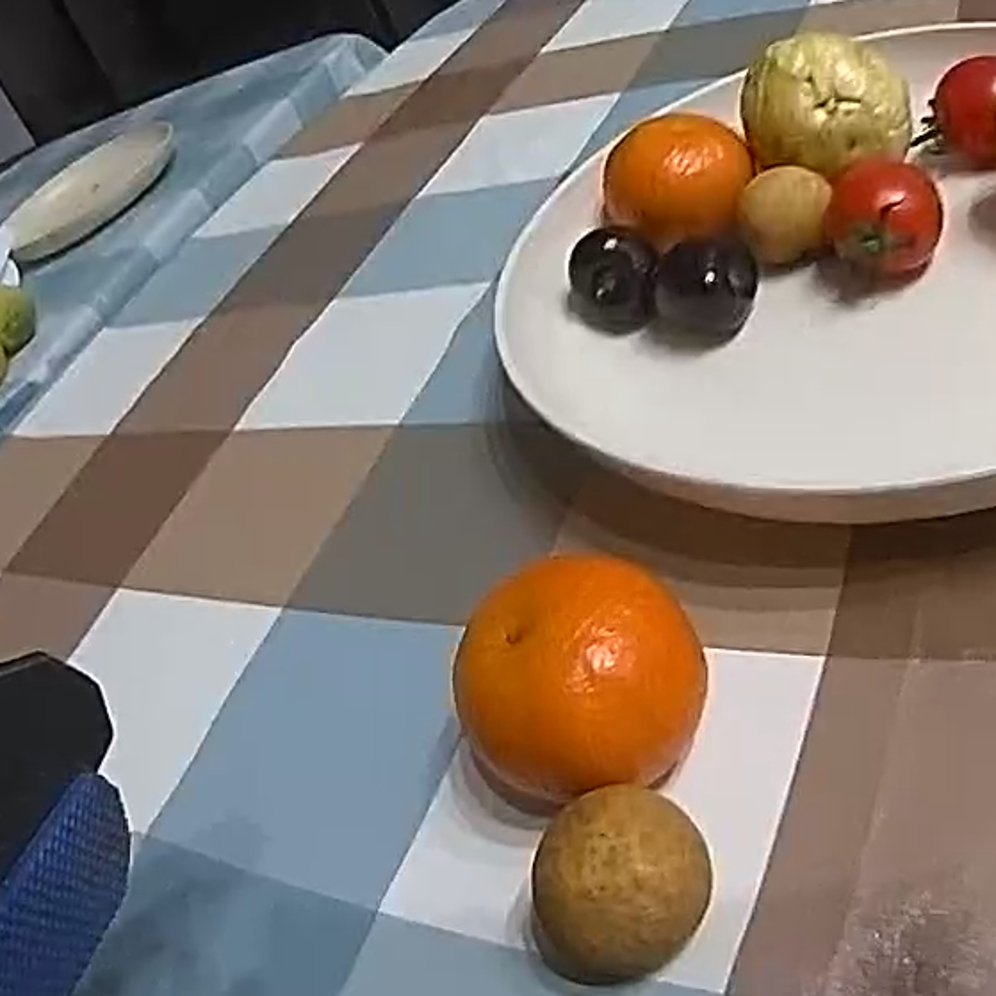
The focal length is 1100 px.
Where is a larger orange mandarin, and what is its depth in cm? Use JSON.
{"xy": [583, 667], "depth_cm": 17.2}
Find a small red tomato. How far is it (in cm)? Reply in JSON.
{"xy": [889, 209], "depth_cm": 24.8}
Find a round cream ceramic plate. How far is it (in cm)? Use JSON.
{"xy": [107, 177], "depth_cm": 92.1}
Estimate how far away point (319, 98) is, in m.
0.988
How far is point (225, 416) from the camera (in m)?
0.346
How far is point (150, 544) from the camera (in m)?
0.306
